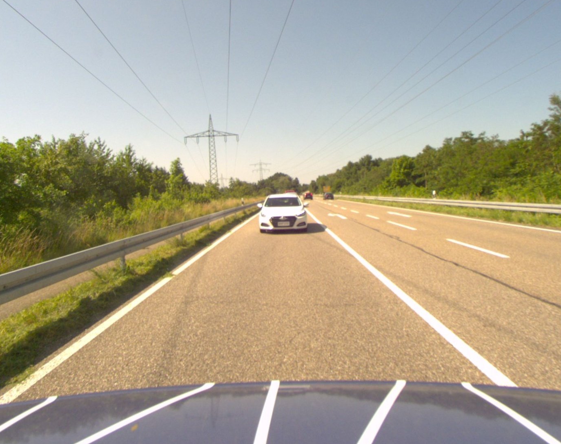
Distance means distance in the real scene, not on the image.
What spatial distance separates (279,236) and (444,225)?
7.18m

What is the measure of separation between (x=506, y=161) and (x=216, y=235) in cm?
2757

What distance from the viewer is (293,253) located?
397 inches

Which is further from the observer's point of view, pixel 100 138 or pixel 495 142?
pixel 495 142

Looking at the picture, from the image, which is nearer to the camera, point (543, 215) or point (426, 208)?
point (543, 215)

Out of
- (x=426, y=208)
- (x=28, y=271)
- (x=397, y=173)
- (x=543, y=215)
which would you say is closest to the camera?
(x=28, y=271)

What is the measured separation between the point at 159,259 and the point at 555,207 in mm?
16293

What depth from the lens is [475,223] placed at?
16186 mm

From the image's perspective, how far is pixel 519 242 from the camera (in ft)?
35.0

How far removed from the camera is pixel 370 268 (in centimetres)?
786

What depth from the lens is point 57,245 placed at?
9945 millimetres

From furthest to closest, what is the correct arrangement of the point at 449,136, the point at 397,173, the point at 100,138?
the point at 397,173, the point at 449,136, the point at 100,138

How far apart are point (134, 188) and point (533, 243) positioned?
3375cm

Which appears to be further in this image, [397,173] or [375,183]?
[375,183]

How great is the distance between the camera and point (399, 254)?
939cm

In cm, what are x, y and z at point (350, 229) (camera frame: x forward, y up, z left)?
(1549, -27, -288)

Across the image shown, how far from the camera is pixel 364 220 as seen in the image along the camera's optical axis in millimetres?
19413

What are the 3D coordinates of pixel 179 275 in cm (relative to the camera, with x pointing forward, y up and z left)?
(779, -109, 209)

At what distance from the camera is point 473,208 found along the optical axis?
1938cm

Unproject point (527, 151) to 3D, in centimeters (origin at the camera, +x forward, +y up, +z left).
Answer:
(2612, 499, -1745)

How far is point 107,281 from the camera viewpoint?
295 inches

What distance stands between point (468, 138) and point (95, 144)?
39067 millimetres

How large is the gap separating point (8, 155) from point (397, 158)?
49.9 meters
